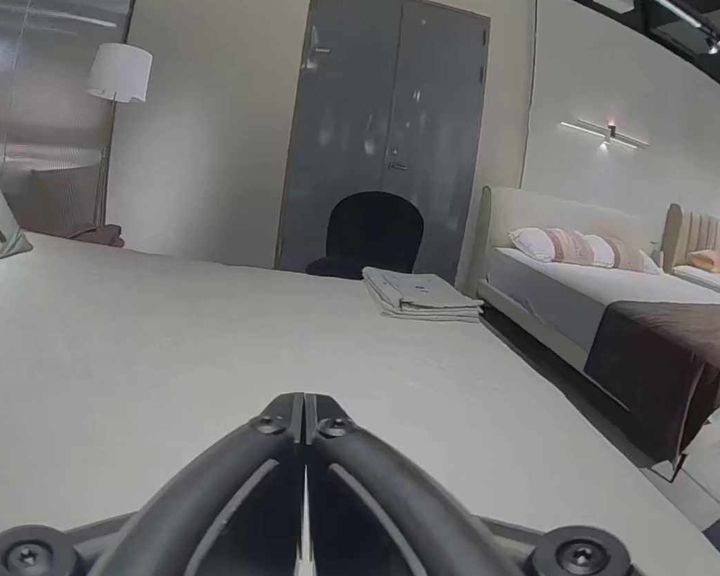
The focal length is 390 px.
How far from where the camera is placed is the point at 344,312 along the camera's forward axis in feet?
3.410

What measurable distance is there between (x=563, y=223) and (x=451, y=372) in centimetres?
262.9

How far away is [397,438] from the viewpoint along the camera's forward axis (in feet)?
1.841

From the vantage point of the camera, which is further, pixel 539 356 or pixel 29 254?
pixel 539 356

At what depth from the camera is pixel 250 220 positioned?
2.762 metres

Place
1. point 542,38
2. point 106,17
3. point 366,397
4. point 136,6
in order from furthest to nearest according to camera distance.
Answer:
1. point 542,38
2. point 136,6
3. point 106,17
4. point 366,397

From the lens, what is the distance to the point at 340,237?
199.7 cm

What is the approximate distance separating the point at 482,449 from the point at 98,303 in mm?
825

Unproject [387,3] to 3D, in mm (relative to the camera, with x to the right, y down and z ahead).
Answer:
(265, -2107, 2430)

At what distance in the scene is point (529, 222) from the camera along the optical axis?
2843mm

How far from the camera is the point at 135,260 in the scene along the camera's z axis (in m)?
1.111

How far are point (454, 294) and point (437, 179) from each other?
1.916 meters

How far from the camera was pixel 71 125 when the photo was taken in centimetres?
182.5

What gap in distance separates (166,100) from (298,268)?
1609mm

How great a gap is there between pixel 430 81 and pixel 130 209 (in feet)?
8.113

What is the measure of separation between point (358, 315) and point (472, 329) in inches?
12.37

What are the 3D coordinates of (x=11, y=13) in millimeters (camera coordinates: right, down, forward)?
(-1582, -1199, 989)

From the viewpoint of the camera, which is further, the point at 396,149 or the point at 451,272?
the point at 451,272

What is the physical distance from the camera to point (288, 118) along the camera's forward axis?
2.589m

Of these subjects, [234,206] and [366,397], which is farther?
[234,206]

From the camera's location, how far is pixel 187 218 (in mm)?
2669

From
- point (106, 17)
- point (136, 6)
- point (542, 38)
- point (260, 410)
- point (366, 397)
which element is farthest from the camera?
point (542, 38)

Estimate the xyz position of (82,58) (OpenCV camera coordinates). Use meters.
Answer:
(-1.712, -1.381, 1.738)
